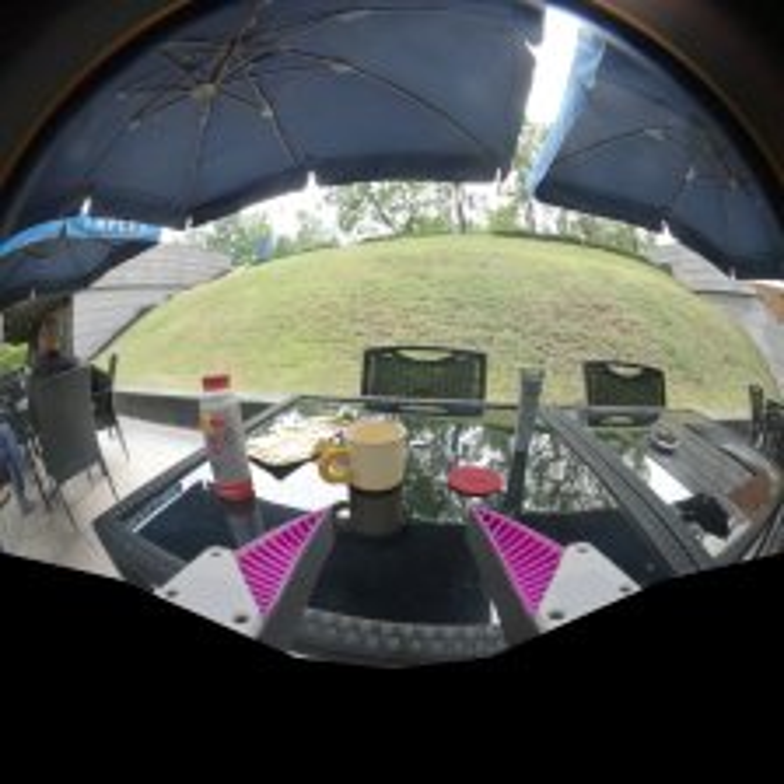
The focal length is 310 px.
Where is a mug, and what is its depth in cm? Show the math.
Location: (372, 453)
Opposite edges: (323, 456), (404, 456)
Size in the image = 404 − 323 = 81 px
True size ≈ 11.0 cm
Distance from the camera = focal length × true size / size in the image = 310 × 11.0 / 81 = 42.1 cm
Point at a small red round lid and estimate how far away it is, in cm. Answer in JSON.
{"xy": [470, 481], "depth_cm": 45.2}
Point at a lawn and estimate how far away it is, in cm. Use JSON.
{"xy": [302, 323], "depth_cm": 385.0}
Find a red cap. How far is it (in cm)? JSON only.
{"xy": [222, 379], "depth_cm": 36.3}
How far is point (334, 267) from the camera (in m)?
4.681
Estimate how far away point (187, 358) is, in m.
3.712
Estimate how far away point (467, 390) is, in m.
1.111
